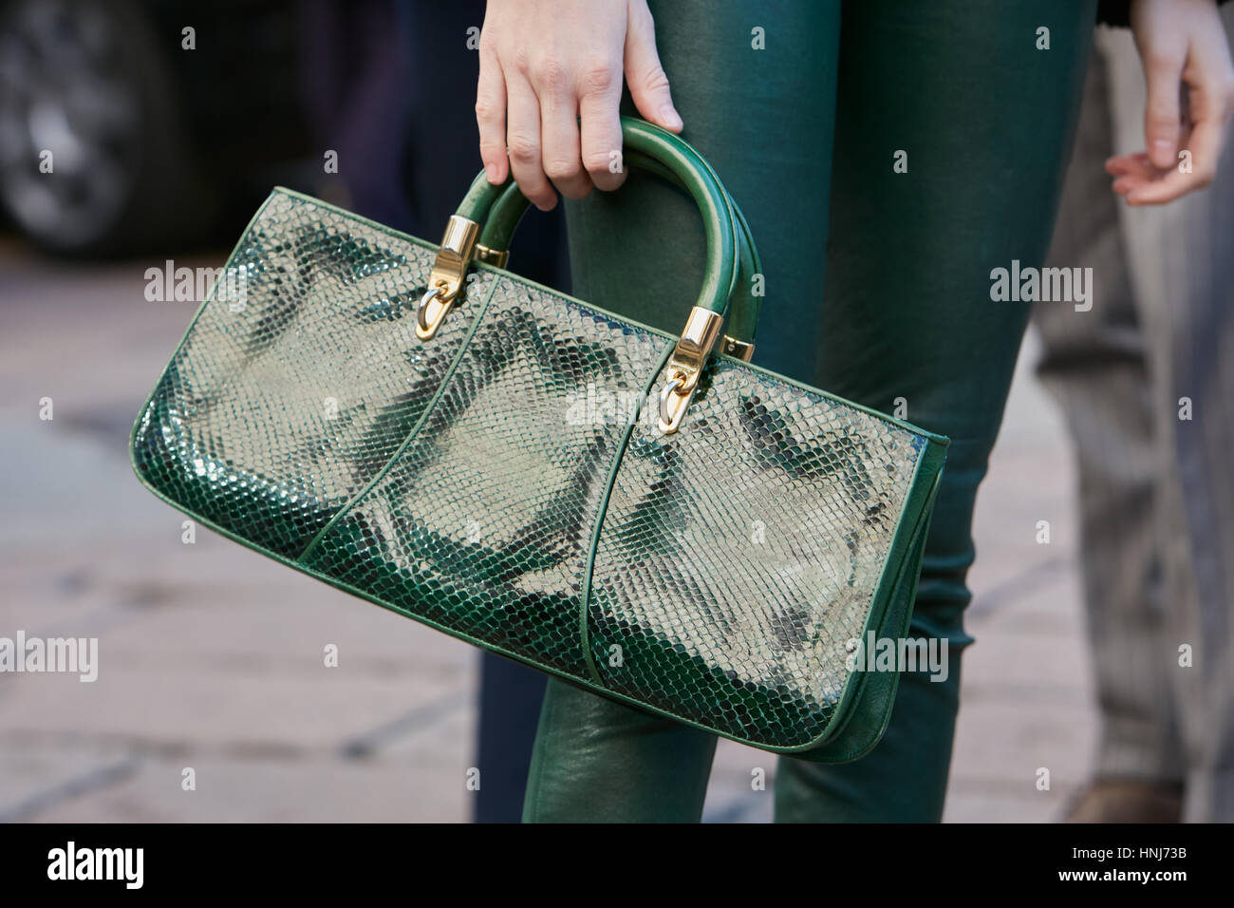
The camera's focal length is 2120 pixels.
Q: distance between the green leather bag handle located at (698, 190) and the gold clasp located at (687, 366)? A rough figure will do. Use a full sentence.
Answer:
A straight line from the green leather bag handle located at (698, 190) to the gold clasp located at (687, 366) would be 9 cm long.
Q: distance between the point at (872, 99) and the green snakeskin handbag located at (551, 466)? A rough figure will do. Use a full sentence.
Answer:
A straight line from the point at (872, 99) to the green snakeskin handbag located at (551, 466) would be 31 cm long.
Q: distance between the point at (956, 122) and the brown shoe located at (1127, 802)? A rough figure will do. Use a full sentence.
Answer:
A straight line from the point at (956, 122) to the brown shoe located at (1127, 802) would be 83 cm long.
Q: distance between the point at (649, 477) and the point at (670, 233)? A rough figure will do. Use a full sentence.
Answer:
A straight line from the point at (649, 477) to the point at (670, 233) would be 13 cm long.
